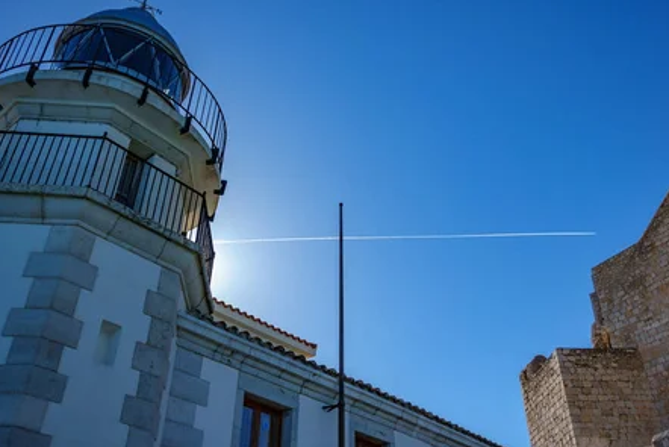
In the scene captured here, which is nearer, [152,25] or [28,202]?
[28,202]

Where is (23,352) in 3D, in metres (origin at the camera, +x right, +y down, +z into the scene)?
(-3.02, 1.25, 6.06)

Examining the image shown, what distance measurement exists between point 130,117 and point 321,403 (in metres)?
4.95

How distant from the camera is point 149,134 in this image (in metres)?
9.10

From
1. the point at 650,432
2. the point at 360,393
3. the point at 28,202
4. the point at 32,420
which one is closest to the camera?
the point at 32,420

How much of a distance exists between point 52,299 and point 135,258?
1.24m

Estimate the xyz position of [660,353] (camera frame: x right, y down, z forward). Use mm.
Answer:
(11219, 4474, 20854)

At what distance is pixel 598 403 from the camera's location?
786 inches

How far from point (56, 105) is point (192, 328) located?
3.83 m

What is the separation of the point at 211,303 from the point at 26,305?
326cm

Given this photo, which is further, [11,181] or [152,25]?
[152,25]

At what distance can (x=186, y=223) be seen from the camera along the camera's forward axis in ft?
28.7

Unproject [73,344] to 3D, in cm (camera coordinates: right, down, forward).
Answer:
(-269, 125, 642)

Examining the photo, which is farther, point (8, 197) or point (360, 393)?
point (360, 393)

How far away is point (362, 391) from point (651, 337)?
53.1 feet

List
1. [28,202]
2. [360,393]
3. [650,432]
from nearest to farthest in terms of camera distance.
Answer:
[28,202]
[360,393]
[650,432]

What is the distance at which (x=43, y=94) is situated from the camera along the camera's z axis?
28.6 feet

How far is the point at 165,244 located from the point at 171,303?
0.75m

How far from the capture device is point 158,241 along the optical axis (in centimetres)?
769

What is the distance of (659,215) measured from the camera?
22.2 m

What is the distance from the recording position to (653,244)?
22.4 meters

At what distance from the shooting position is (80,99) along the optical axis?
28.6 feet

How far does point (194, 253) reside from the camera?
8048mm
